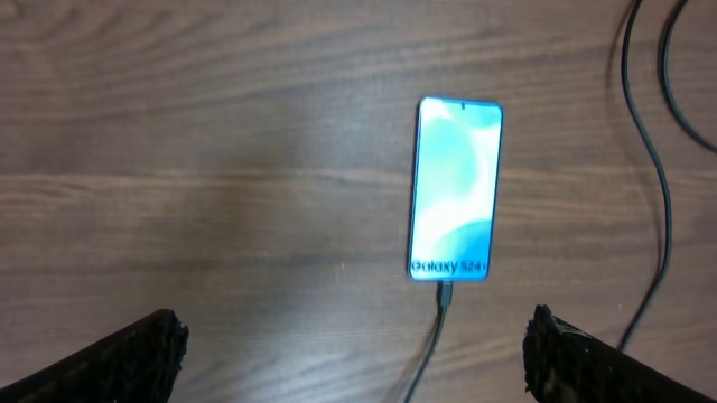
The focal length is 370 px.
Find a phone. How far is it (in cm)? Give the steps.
Pixel: (459, 122)
Endpoints: (449, 280), (461, 99)
Size in the image = √((461 − 449)² + (280 − 99)²) = 181 px
Real size ≈ 15.8 cm
Depth = focal length × real size ÷ size in the image = 370 × 15.8 ÷ 181 = 32.3 cm
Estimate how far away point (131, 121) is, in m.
0.277
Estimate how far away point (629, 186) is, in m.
0.353
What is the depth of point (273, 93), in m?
0.291
